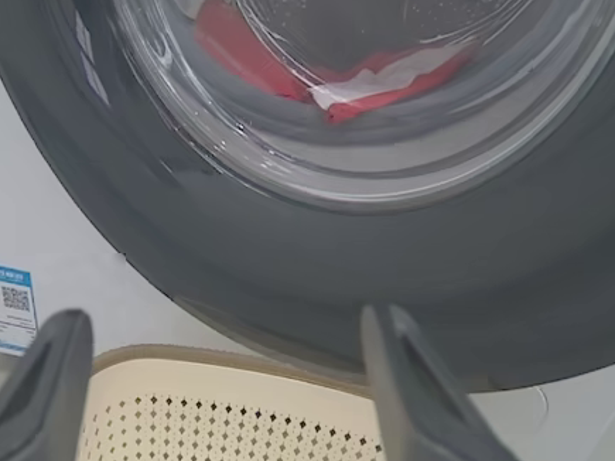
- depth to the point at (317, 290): 0.421 meters
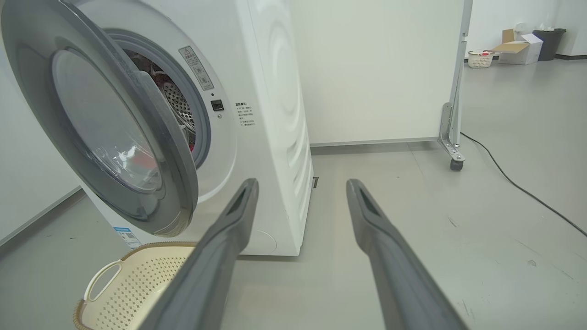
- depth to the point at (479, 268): 0.474 meters
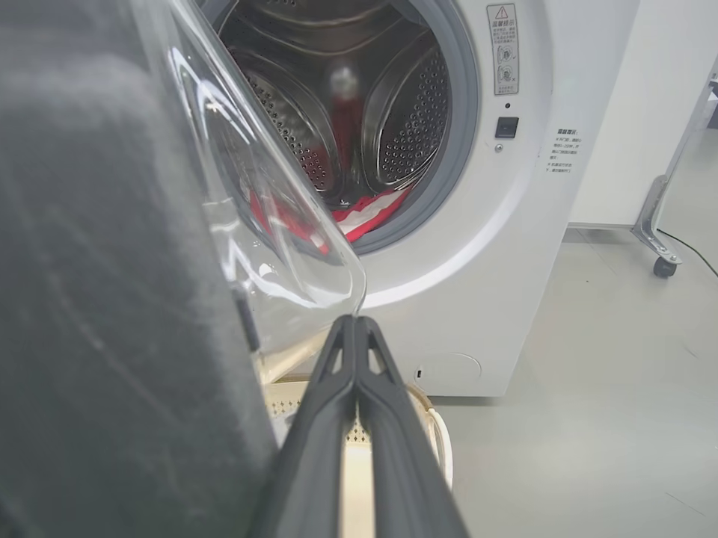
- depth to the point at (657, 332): 0.730 meters
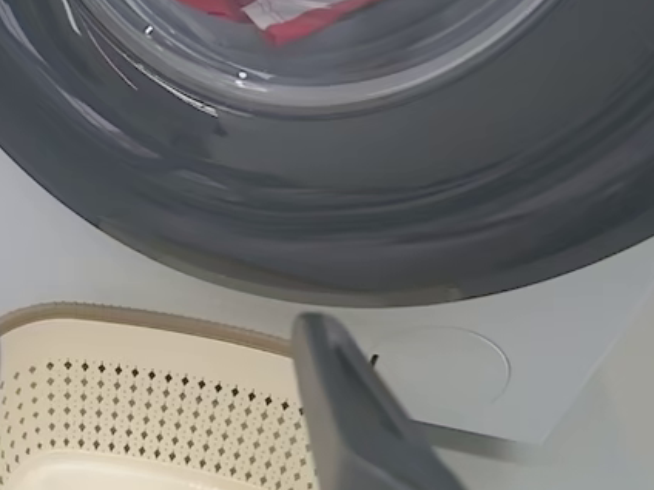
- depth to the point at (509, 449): 0.623 meters
